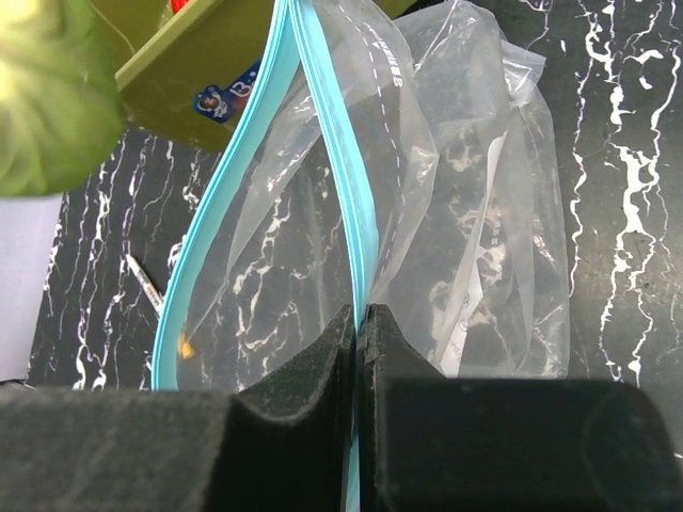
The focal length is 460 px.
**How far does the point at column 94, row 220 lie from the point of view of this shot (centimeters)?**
Depth: 63.3 centimeters.

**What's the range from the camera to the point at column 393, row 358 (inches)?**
3.8 inches from the camera.

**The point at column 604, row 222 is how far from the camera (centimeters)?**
I'd estimate 31.3 centimeters.

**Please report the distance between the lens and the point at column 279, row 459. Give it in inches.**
That's 2.0 inches.

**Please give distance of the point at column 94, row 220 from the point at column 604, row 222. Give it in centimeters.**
About 60.1 centimeters, straight-line.

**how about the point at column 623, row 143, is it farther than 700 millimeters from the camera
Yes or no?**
no

